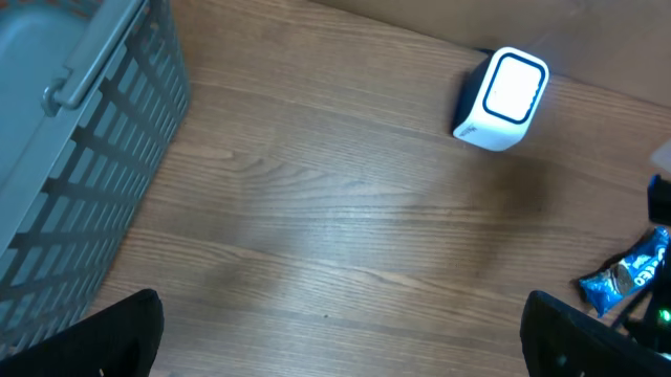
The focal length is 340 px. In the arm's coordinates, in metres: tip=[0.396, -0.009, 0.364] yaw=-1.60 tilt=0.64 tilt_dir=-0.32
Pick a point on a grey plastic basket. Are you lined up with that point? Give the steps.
Grey plastic basket: pixel (94, 83)
Where the gripper would land if lowered straight down: (276, 256)
Error right in the picture ≈ -0.118 m
Error up in the picture ≈ 0.106 m
Picture right, in the arm's axes = (cos(yaw), sin(yaw)) = (cos(-1.60), sin(-1.60)) = (-0.029, -1.000)
Picture up, in the arm's axes = (-sin(yaw), cos(yaw)) = (1.000, -0.029)
Move = error right × picture right + error up × picture up = -0.118 × (-0.029, -1.000) + 0.106 × (1.000, -0.029) = (0.109, 0.115) m
New position = tip + move = (0.396, -0.009) + (0.109, 0.115) = (0.505, 0.106) m
Length of the move = √(0.109² + 0.115²) = 0.158 m
Lined up (within 0.02 m)? 0.158 ≥ 0.02, so no
